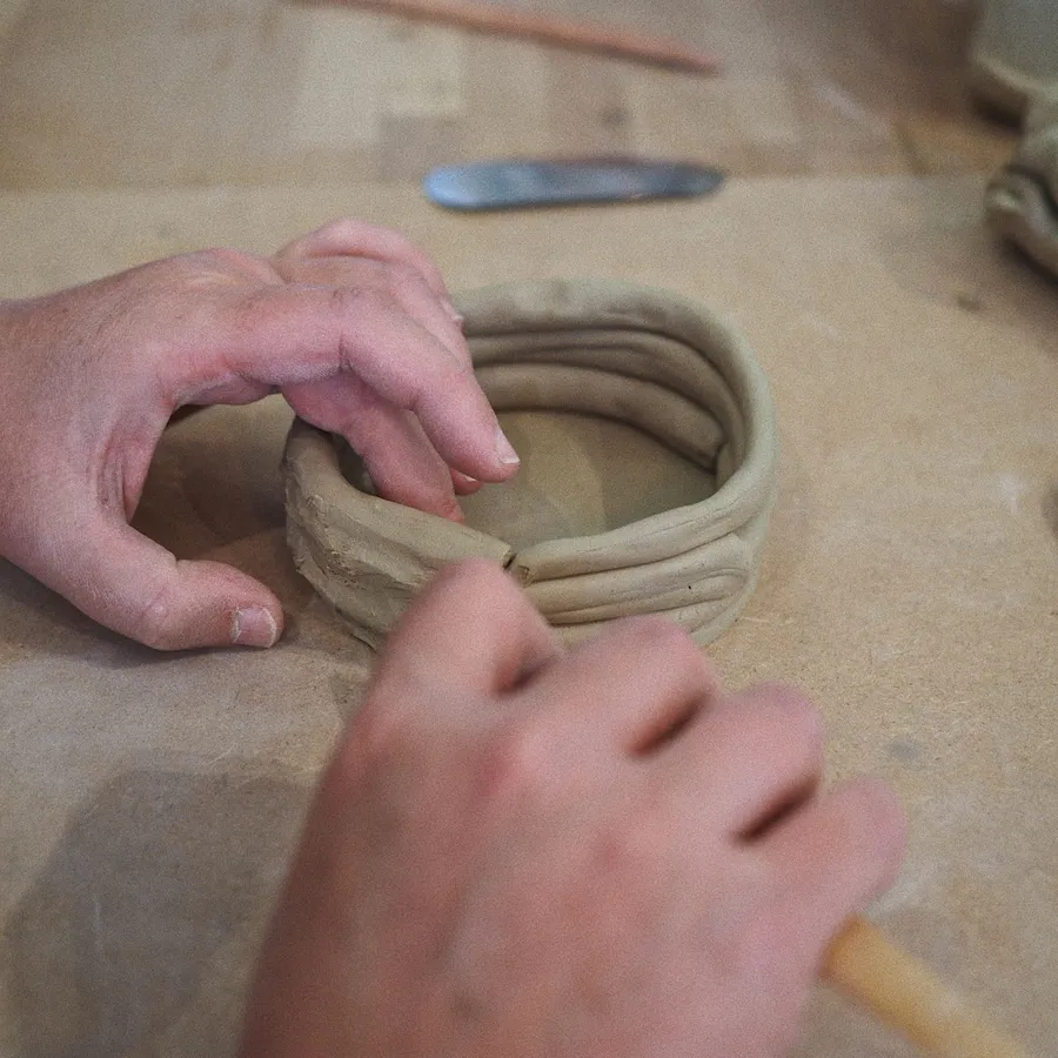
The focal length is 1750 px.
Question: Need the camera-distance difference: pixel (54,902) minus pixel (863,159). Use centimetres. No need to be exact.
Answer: -26 centimetres

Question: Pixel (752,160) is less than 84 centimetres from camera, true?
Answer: yep

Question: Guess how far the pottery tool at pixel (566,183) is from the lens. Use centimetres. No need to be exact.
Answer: 61 centimetres

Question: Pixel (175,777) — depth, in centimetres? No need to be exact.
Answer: 41 centimetres

